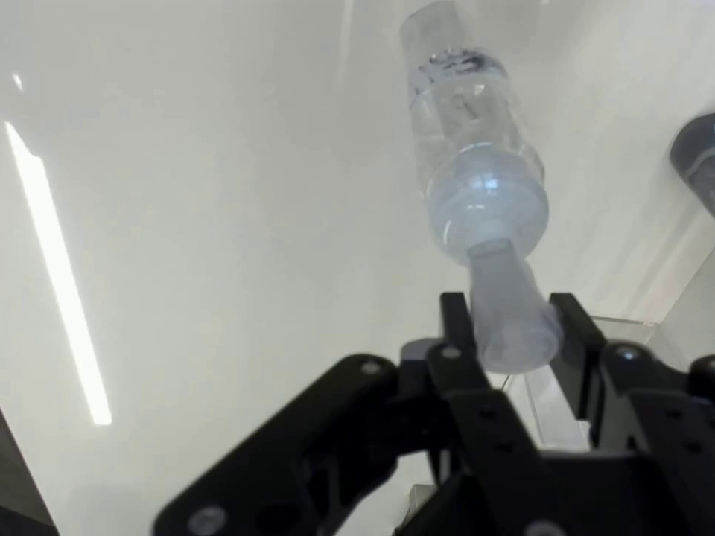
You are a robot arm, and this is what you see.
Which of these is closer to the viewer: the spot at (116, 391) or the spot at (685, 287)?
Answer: The spot at (685, 287)
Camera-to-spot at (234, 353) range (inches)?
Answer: 20.2 in
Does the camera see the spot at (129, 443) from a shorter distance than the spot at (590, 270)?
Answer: No
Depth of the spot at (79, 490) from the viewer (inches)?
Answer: 26.6 in
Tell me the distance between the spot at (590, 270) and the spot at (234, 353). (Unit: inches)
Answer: 12.6 in
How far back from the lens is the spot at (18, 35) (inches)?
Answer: 13.1 in
